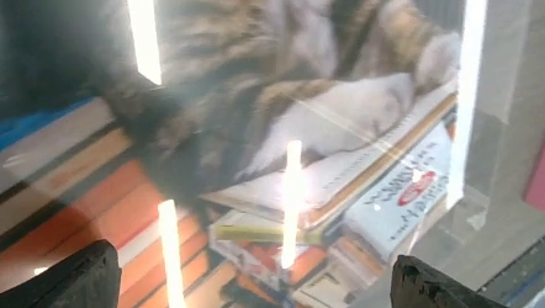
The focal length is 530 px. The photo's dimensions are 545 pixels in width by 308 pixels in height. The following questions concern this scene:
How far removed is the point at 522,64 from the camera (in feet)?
0.952

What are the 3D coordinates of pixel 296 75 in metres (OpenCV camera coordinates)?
(0.008, -0.025, 0.176)

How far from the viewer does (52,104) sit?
12.7 cm

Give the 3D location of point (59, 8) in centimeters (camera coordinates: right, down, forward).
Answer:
(-4.7, -3.2, 12.0)

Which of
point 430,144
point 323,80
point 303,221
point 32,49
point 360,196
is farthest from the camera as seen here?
point 430,144

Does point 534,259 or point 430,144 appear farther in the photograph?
point 534,259

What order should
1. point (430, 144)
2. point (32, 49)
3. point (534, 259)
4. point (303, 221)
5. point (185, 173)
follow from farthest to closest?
point (534, 259)
point (430, 144)
point (303, 221)
point (185, 173)
point (32, 49)

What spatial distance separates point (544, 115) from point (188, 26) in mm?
282

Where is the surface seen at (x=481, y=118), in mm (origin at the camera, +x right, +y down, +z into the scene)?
(110, -18, 285)

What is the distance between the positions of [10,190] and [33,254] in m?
0.022

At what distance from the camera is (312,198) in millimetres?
212

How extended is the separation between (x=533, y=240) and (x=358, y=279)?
26.4cm

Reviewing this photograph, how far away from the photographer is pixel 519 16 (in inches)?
10.43

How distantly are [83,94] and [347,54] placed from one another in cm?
9.4

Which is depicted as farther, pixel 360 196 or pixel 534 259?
pixel 534 259

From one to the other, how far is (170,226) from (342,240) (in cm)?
9.9

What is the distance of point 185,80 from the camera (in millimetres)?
149

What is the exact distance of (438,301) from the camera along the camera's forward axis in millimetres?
104

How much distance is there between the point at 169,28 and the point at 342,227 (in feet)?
0.427

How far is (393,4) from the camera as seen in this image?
0.193 metres

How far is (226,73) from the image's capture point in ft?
0.514

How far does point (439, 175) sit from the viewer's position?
28.1cm

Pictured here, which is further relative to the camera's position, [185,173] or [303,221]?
[303,221]
